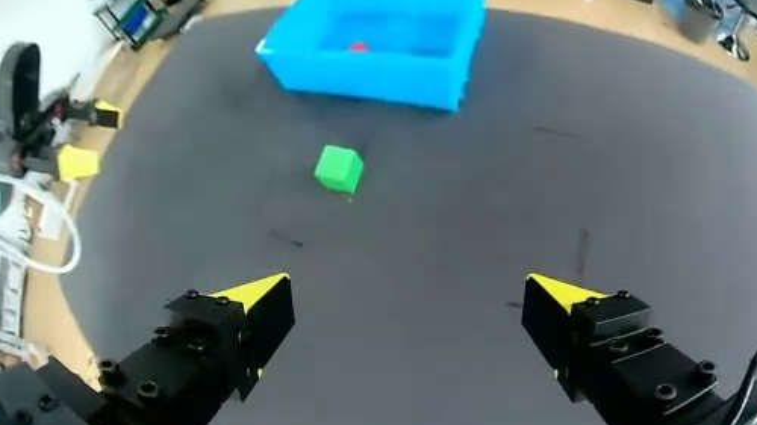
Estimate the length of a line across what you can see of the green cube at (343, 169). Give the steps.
True size ≈ 4.1 cm
Edges: (318, 161), (361, 175)
Apparent size = √((361 − 318)² + (175 − 161)²) = 45 px
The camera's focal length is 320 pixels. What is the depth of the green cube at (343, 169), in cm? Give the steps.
Depth = focal length × true size ÷ apparent size = 320 × 4.1 ÷ 45 = 29.2 cm
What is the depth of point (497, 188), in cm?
27.0
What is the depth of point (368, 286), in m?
0.248
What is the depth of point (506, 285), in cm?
23.2
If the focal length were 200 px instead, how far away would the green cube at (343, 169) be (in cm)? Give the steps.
Depth = focal length × true size ÷ apparent size = 200 × 4.1 ÷ 45 = 18.2 cm
